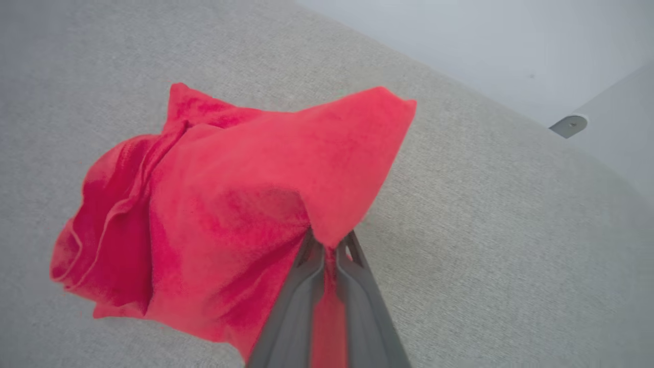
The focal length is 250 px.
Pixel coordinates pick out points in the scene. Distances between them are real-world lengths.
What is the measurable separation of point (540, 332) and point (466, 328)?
0.073 metres

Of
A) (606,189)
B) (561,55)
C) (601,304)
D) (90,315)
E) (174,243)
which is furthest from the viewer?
(561,55)

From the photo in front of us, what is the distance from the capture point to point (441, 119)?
0.908 ft

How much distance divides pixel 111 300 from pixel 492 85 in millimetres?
577

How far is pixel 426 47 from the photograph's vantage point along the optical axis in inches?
17.17

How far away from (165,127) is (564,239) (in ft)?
1.281

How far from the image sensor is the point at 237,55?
0.270 metres

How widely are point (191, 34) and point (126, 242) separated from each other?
9.10 inches

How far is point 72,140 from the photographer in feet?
0.722

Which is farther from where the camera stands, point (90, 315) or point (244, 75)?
point (244, 75)

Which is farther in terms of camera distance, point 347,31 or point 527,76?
point 527,76

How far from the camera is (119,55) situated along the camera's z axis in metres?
0.253

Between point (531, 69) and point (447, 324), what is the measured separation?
1.361 feet

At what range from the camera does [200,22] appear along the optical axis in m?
0.284

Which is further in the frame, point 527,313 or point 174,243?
point 527,313

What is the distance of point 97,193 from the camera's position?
0.566 feet

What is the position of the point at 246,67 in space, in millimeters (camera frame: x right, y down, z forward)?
(-84, -125, 265)

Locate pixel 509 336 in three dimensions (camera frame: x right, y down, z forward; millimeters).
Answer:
(156, 128, 208)

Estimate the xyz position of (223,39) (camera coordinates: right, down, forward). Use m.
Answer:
(-0.114, -0.162, 0.277)

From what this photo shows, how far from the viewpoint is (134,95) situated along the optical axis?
0.238 meters

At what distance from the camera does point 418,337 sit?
7.86 inches

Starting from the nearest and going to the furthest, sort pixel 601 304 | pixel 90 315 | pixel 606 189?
1. pixel 90 315
2. pixel 601 304
3. pixel 606 189

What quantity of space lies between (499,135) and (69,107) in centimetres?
44.6
